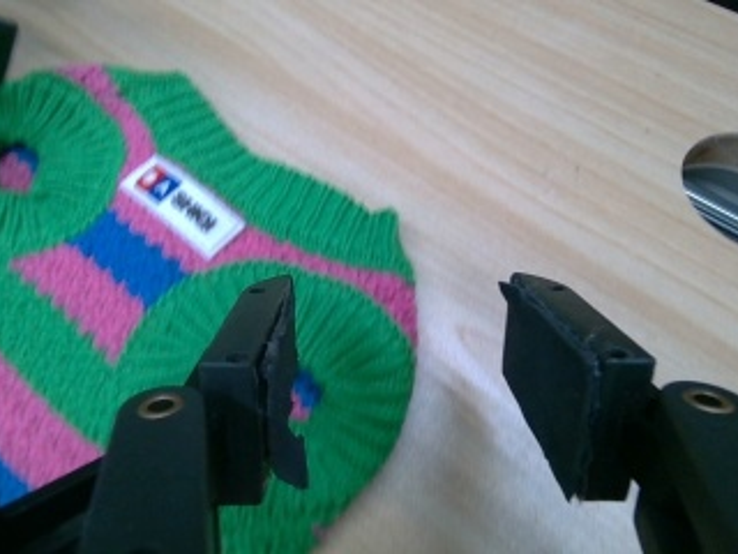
Prompt: How far away from the viewer does the spot at <167, 319> sit? Use a full sentence.
Response: The camera is separated from the spot at <167, 319> by 123 mm.

Prompt: Determine whether the spot at <287, 388> or the spot at <434, 372> is closer to the camera. Use a full sentence.
Response: Depth-wise, of the spot at <287, 388> and the spot at <434, 372>, the nearer is the spot at <287, 388>.

Prompt: Determine the distance from the spot at <287, 388> to the spot at <347, 86>. Use a full sentence.
Response: The distance separating the spot at <287, 388> and the spot at <347, 86> is roughly 128 mm.

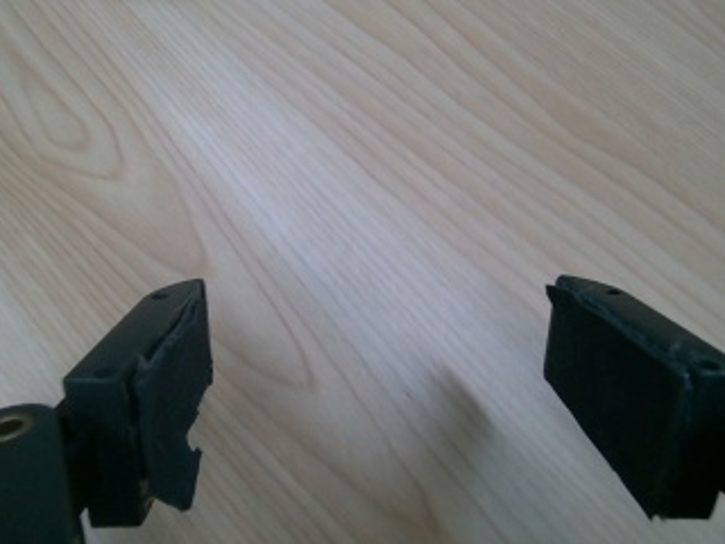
Prompt: How far away from the viewer does the spot at <220, 73> sit? Use a full sentence.
Response: The camera is separated from the spot at <220, 73> by 159 mm.

Prompt: Determine whether the spot at <44, 327> or the spot at <82, 474> is closer to the camera. Use a full sentence.
Response: Depth-wise, of the spot at <44, 327> and the spot at <82, 474>, the nearer is the spot at <82, 474>.

Prompt: Determine the distance from the spot at <173, 171> to the spot at <578, 148>. Use a full sentence.
Response: The distance separating the spot at <173, 171> and the spot at <578, 148> is roughly 134 mm.

